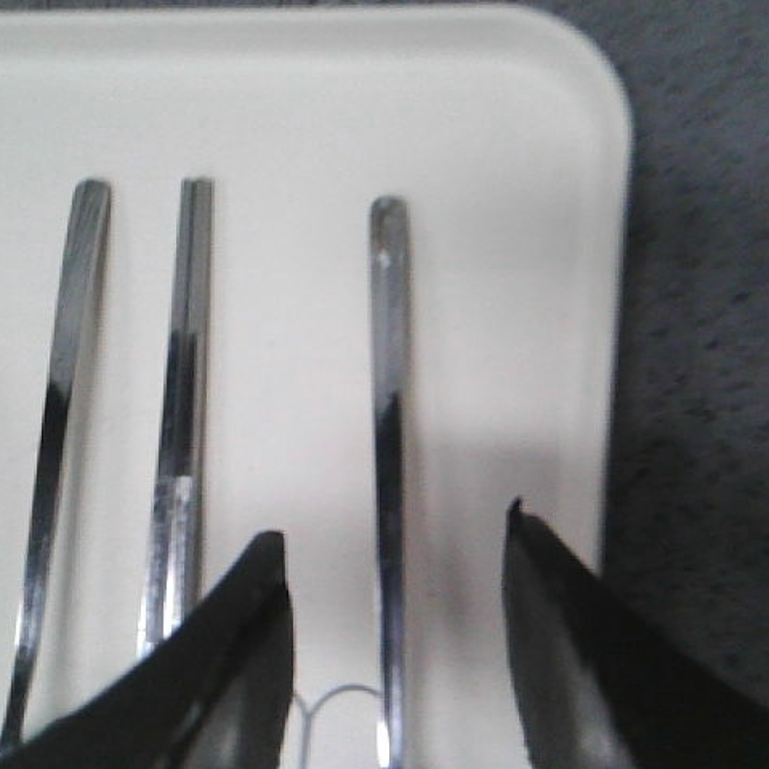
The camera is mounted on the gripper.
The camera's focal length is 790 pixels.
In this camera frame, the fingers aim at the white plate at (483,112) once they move up.
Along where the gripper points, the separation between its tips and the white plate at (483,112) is 11.0 cm.
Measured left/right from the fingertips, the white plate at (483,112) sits 2.1 cm to the right.
